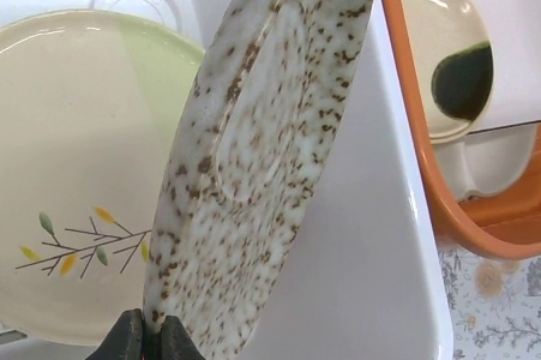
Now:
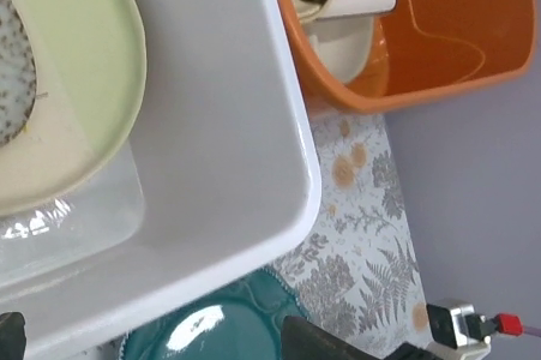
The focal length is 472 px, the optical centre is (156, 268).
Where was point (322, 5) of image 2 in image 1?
[472, 120]
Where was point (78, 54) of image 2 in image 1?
hidden
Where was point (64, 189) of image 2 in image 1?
hidden
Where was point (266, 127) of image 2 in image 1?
[394, 277]
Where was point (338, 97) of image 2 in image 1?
[483, 246]
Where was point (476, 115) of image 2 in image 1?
out of view
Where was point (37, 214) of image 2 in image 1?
hidden
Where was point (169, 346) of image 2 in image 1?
out of view
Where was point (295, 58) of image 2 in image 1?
[433, 206]
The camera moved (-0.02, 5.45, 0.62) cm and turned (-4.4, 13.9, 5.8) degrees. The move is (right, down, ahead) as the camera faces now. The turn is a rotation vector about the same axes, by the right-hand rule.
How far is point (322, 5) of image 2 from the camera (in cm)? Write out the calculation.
Same point in image 1: (472, 120)
Lens distortion: too large to triangulate
Depth by eye: about 37.6 cm
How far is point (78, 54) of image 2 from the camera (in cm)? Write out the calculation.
Same point in image 1: hidden, so can't triangulate
Depth by eye: about 27.4 cm
